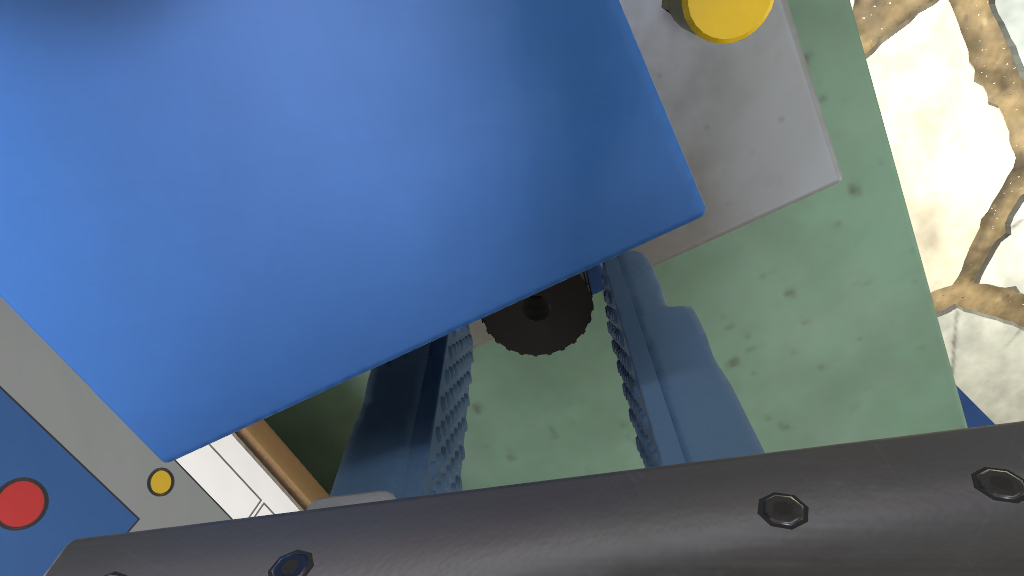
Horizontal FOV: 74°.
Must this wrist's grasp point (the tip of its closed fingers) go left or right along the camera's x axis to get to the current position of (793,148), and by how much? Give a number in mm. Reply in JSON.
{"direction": "right", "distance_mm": 64}

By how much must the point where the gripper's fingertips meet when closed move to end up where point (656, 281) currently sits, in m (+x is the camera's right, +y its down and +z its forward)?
(0.025, -0.005, -0.021)

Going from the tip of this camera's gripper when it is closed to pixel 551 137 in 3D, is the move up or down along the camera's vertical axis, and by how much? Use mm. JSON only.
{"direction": "up", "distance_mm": 18}

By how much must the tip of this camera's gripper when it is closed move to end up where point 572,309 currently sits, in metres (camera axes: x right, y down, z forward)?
(0.009, 0.002, -0.004)

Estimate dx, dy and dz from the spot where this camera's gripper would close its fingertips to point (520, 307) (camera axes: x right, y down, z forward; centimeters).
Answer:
(-0.4, 0.1, -0.5)

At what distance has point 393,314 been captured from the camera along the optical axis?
0.077m

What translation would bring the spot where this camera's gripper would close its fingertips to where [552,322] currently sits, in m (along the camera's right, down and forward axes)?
(0.004, 0.005, -0.003)

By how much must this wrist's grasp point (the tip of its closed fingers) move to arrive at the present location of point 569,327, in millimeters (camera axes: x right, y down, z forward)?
(8, 6, -2)

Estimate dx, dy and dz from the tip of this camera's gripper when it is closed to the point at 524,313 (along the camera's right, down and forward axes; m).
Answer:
(-0.003, 0.003, -0.003)

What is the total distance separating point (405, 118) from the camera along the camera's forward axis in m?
0.067

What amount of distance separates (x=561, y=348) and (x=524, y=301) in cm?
1.6

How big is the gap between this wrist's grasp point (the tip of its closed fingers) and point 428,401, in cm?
5.4

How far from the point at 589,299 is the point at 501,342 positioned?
0.024 meters

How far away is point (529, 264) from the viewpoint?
7.4 cm

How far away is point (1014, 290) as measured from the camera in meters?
1.254

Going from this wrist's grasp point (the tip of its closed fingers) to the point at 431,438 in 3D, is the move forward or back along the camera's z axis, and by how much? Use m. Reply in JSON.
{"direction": "back", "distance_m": 0.056}

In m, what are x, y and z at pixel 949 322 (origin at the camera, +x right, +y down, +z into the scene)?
(0.819, 0.065, 1.275)

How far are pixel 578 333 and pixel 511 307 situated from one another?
0.017 m

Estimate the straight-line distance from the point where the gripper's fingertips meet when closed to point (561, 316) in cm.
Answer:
0.8

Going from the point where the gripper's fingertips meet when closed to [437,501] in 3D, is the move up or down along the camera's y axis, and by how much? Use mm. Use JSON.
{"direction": "down", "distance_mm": 21}
